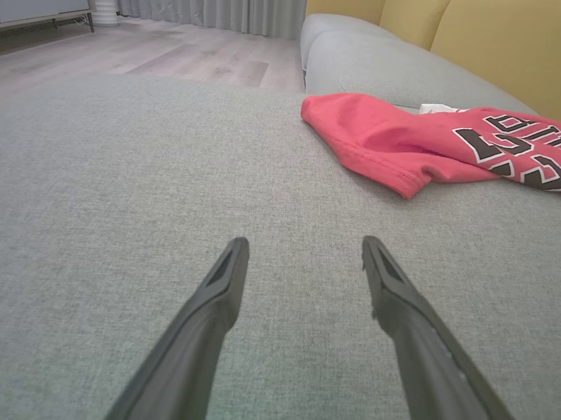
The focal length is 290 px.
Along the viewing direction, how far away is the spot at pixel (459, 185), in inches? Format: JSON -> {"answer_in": 9.0}
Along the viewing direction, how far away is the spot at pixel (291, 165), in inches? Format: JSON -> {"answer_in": 9.2}
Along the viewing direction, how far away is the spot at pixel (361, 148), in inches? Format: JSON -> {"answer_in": 8.9}
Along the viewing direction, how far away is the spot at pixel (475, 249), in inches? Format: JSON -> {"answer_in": 7.1}
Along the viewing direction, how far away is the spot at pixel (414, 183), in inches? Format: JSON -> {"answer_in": 7.9}
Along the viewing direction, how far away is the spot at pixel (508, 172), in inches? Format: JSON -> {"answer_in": 9.2}
